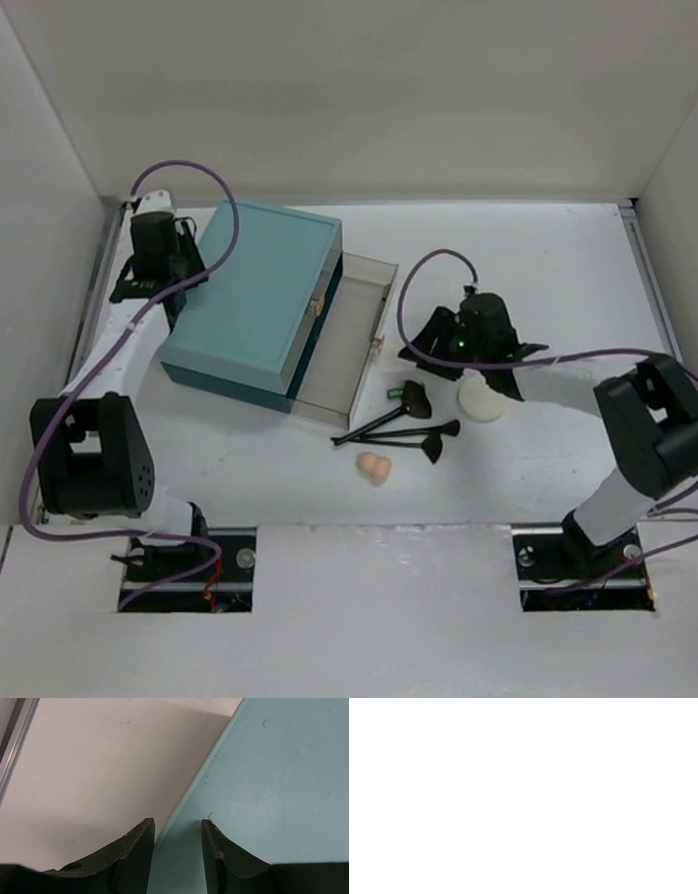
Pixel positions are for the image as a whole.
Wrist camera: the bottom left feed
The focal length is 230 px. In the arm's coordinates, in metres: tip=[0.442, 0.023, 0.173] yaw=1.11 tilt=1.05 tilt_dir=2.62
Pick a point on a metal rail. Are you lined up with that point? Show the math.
Metal rail: pixel (17, 731)
Where the gripper would land, going straight down: (181, 824)
Error right in the image ~ -0.223 m
Error up in the image ~ 0.141 m
Image right, in the arm's axes = (cos(yaw), sin(yaw)) = (cos(1.11), sin(1.11)) = (0.445, 0.896)
Image up, in the arm's axes = (-sin(yaw), cos(yaw)) = (-0.896, 0.445)
Move = error right * image right + error up * image up = -0.223 * (0.445, 0.896) + 0.141 * (-0.896, 0.445) = (-0.226, -0.137) m
Target = tip + move = (0.442, 0.023) + (-0.226, -0.137) = (0.216, -0.114) m
Distance to move = sqrt((-0.226)**2 + (-0.137)**2) = 0.264 m
Lined up (within 0.02 m)? 0.264 >= 0.02, so no
